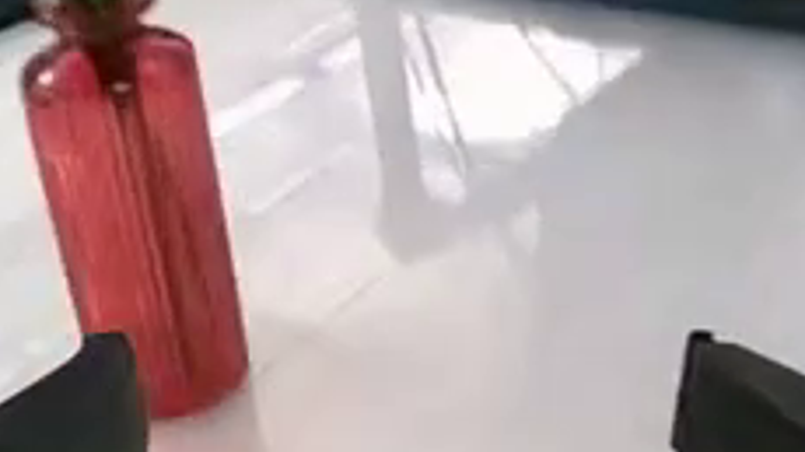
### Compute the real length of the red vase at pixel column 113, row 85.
About 127 mm, I think.

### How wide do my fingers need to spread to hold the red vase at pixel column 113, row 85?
50 mm, roughly.

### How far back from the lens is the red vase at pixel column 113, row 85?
Close to 324 mm.

